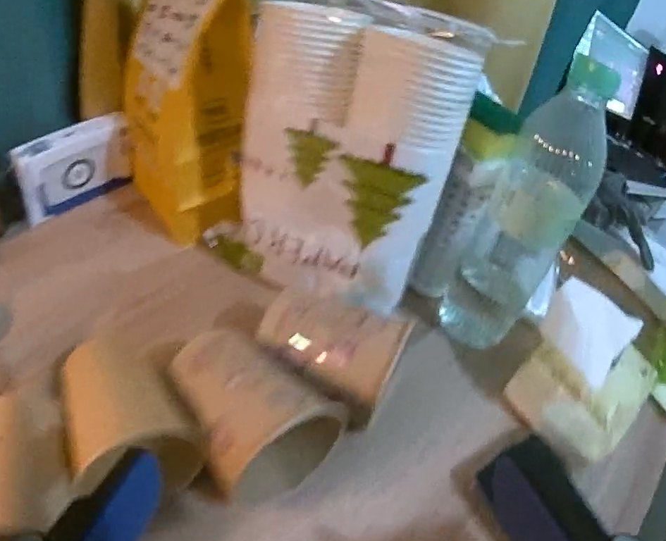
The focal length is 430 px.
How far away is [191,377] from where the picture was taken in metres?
0.214

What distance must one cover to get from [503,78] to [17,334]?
0.777m

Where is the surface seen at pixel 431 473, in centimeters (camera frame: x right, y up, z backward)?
(6.4, -12.7, -24.9)

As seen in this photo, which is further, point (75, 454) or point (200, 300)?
point (200, 300)

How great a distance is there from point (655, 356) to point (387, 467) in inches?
11.33

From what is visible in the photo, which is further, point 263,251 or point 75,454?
point 263,251

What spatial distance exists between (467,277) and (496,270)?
0.028 metres

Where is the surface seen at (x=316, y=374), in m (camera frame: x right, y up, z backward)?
(-0.009, -0.058, -0.238)

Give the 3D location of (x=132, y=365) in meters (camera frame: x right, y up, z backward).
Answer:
(-0.107, -0.047, -0.207)

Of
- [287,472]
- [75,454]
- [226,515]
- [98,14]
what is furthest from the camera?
[98,14]

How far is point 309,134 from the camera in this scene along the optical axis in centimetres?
25.8

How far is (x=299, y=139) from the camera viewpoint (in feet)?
0.859

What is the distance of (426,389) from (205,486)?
0.167 meters

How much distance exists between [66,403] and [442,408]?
24.3cm

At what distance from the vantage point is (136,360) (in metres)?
0.216

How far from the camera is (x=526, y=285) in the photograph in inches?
11.62

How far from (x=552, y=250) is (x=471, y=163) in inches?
3.16

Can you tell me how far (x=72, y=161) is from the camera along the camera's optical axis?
34.4 centimetres

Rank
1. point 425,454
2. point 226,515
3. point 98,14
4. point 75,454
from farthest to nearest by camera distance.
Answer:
point 98,14 → point 425,454 → point 226,515 → point 75,454

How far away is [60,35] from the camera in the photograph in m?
0.295

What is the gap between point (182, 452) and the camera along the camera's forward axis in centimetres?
21.0

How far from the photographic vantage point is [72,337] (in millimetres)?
268
